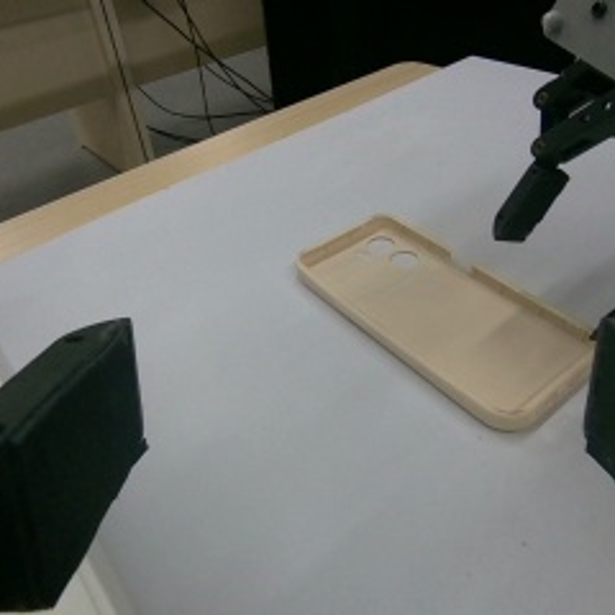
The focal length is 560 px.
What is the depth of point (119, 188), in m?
0.499
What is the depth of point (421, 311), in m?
0.316
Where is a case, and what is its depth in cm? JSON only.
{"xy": [444, 313], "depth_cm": 31.4}
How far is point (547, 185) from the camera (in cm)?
26.3
